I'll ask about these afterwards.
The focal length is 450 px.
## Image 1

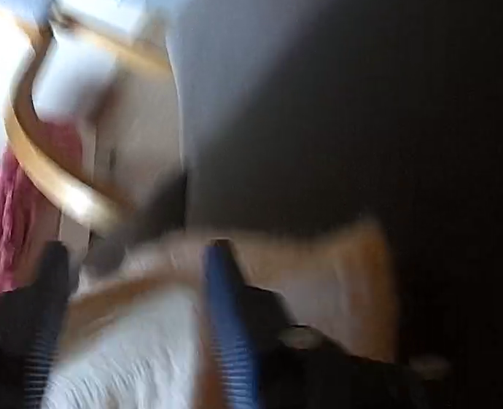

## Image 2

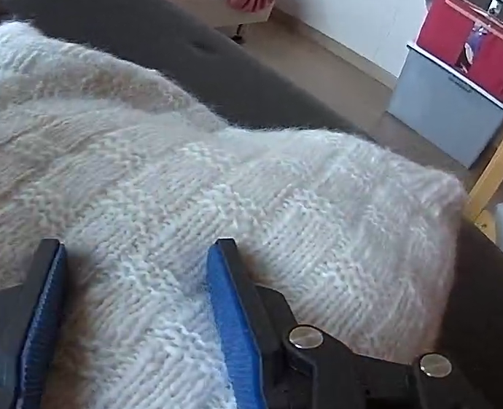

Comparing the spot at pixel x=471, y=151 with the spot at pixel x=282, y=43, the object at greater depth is the spot at pixel x=282, y=43.
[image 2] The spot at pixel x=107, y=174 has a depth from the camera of 13.2 cm.
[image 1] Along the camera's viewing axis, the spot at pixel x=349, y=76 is 15.4 cm out.
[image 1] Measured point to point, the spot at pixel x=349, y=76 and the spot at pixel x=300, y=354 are 10.6 cm apart.
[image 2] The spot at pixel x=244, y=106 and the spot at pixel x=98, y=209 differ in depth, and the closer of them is the spot at pixel x=98, y=209.
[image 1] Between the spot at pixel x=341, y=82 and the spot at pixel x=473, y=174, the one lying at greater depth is the spot at pixel x=341, y=82.
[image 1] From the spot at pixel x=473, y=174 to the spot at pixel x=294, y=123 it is 8.4 cm.
